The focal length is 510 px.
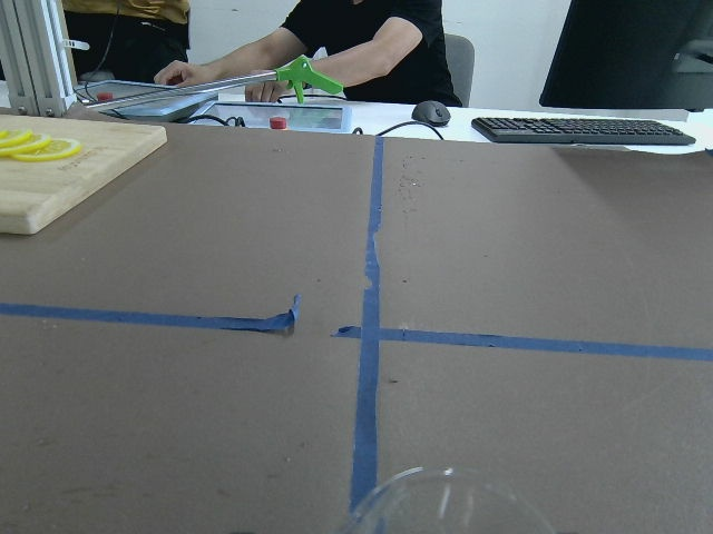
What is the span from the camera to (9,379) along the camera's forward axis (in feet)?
0.774

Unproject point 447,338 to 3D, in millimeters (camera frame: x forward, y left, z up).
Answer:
(283, -49, -40)

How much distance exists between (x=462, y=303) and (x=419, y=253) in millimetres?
66

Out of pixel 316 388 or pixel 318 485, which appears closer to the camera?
pixel 318 485

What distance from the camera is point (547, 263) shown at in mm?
367

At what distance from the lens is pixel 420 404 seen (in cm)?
23.8

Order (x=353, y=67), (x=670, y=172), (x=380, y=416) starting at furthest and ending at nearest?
(x=353, y=67) → (x=670, y=172) → (x=380, y=416)

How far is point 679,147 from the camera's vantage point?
106.5cm

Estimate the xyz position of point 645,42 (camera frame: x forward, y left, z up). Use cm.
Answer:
(65.2, -36.6, 28.3)

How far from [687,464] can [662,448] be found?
0.011 m

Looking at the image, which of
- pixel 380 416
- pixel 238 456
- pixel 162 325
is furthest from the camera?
pixel 162 325

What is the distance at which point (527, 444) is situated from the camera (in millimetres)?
220

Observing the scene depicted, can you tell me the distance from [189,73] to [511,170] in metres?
0.946

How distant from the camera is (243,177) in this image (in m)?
0.483

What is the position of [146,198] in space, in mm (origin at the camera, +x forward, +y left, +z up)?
(429, 176, 56)

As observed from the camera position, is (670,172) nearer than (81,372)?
No

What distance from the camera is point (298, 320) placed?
290 mm

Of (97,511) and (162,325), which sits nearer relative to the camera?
(97,511)

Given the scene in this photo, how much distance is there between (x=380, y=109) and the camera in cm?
122.4

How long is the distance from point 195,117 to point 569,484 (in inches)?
35.93

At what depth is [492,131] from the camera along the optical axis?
103.1 centimetres

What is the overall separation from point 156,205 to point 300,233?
0.125m

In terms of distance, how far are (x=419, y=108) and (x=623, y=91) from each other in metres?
0.522
